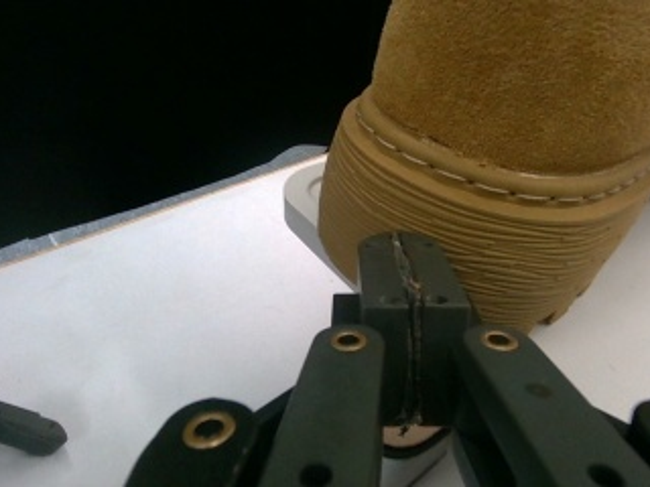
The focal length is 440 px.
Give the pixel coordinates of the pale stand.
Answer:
[307, 199]

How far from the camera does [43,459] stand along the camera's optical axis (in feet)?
0.866

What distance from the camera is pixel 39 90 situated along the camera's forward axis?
867mm

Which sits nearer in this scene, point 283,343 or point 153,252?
point 283,343

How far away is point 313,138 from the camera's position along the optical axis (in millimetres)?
1536

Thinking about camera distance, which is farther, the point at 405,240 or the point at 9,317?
the point at 9,317

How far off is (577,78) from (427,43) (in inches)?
1.25

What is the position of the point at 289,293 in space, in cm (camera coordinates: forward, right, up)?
(36.8, -2.9, -4.1)

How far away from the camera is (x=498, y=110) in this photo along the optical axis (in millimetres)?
92

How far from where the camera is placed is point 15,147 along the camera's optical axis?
34.74 inches

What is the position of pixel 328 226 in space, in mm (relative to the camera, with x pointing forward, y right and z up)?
(133, 1, 5)

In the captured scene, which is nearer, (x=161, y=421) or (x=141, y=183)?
(x=161, y=421)

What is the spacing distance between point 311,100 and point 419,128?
1.404 m

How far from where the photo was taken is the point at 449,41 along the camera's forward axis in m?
0.091

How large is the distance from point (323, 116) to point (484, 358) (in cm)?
151.1

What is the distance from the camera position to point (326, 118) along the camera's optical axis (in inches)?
59.80

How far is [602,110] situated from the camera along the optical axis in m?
0.088

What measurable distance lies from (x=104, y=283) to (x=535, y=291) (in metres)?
0.355

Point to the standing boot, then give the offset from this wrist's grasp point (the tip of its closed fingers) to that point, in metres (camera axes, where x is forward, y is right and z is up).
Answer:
[555, 92], offset (-0.025, 0.030, 0.037)
